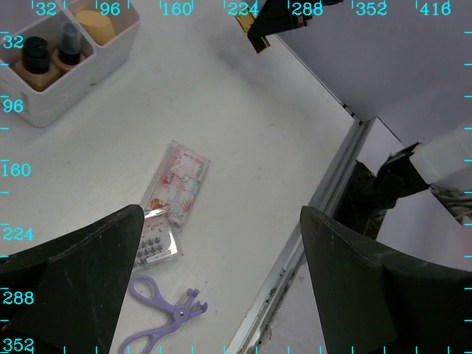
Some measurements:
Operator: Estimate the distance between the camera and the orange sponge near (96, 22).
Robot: The orange sponge near (96, 22) sits about 0.338 meters away.
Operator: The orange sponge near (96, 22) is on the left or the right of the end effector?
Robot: From what I can see, left.
